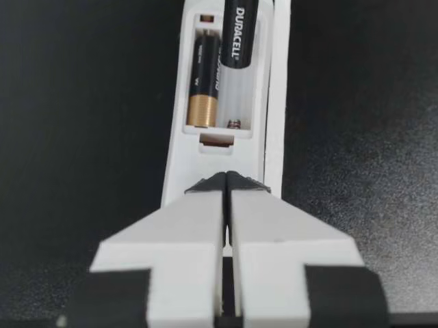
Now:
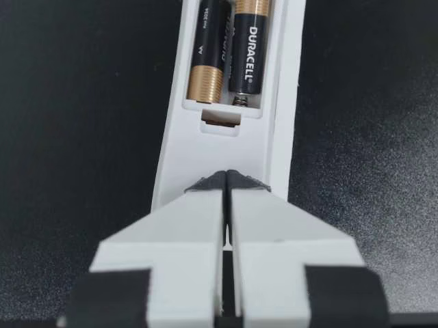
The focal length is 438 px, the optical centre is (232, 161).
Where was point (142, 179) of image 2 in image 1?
[151, 196]
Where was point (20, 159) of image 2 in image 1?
[44, 184]
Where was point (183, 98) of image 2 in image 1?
[183, 123]
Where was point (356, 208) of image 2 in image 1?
[342, 213]
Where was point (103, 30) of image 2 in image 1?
[113, 68]
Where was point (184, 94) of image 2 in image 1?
[184, 120]
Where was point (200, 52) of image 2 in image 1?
[196, 84]
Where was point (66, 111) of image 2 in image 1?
[83, 140]
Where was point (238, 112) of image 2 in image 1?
[231, 133]
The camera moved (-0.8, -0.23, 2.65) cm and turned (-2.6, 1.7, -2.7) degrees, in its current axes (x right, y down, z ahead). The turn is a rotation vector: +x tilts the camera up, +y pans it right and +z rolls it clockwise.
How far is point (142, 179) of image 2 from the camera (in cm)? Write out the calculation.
In image 1: (151, 196)
Lens distortion: small
Without the rotation = (151, 196) rotated by (2.6, -1.7, 2.7) degrees = (137, 172)
Disparity in y = 172 − 179 = -7 px, too small to triangulate
Depth ≈ 20.2 cm
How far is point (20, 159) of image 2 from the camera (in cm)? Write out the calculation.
In image 1: (44, 184)
Lens distortion: small
Without the rotation = (44, 184) rotated by (2.6, -1.7, 2.7) degrees = (28, 155)
Disparity in x = 28 − 20 = 8 px, too small to triangulate
Depth ≈ 20.1 cm
